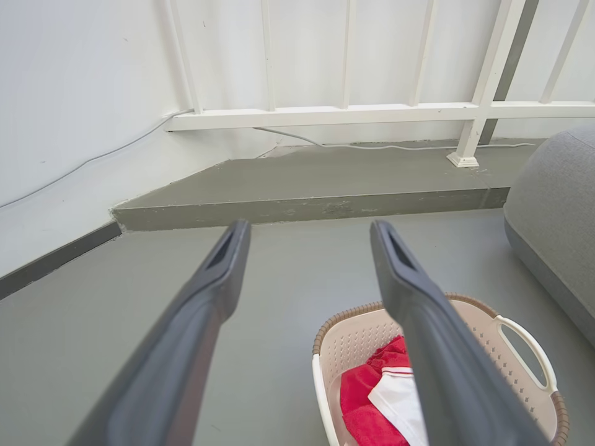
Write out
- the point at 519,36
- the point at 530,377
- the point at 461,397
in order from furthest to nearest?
the point at 519,36, the point at 530,377, the point at 461,397

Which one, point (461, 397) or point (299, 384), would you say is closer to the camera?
point (461, 397)

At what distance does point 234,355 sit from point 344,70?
68.6 centimetres

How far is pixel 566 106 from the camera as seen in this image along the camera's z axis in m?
0.828

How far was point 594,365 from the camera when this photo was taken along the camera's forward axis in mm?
507

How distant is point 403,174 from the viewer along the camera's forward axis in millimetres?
895

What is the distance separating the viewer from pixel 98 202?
29.27 inches

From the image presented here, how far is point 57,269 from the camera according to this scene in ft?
2.390

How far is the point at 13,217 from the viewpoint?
620mm

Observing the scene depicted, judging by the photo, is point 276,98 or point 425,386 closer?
point 425,386

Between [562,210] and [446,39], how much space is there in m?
0.675

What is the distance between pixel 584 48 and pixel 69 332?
1.471 metres

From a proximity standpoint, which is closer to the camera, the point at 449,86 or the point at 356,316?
the point at 356,316

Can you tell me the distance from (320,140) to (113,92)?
0.652 metres

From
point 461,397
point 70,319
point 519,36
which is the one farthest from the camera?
point 519,36

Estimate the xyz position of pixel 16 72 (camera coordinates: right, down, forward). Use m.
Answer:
(-0.515, -0.277, 0.522)

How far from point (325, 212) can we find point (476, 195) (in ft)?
1.414

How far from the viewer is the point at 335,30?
844 millimetres

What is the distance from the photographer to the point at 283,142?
1092mm

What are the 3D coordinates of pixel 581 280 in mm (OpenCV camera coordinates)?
(478, 97, 490)

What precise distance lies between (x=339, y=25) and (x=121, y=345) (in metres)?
0.954

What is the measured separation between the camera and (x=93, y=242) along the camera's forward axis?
2.531 ft

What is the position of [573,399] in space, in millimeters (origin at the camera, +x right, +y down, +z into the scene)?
(448, 287, 469)
